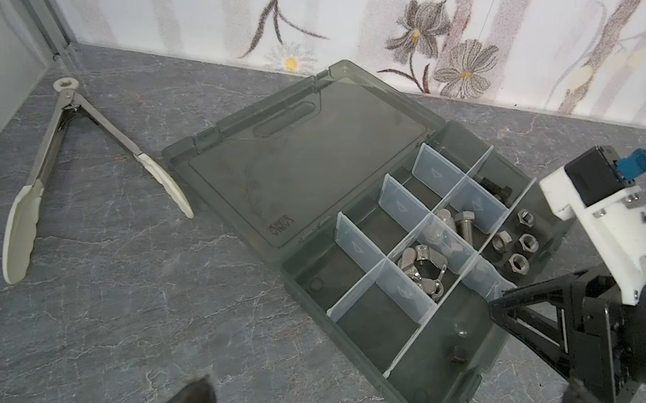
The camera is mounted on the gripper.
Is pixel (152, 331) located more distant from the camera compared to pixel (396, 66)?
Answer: No
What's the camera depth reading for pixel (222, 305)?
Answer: 35.4 cm
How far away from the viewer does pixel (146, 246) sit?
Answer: 38.4 cm
